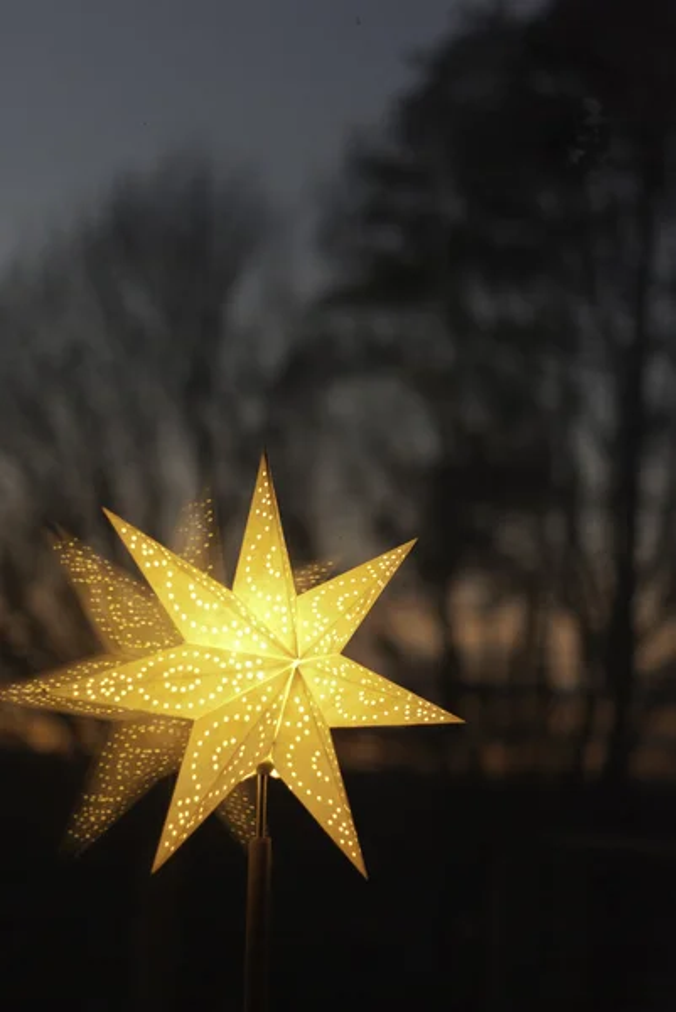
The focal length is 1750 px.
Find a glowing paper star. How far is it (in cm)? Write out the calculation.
Position in the image: (255, 673)
Opposite edges: (113, 515), (363, 872)
Size in pixels = √((363 - 113)² + (872 - 515)²) = 436 px
Physical size ≈ 44.0 cm
Distance = focal length · physical size / size in pixels = 1750 · 44.0 / 436 = 176.6 cm
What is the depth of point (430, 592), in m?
2.025
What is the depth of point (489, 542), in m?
2.031
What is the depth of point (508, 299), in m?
2.067
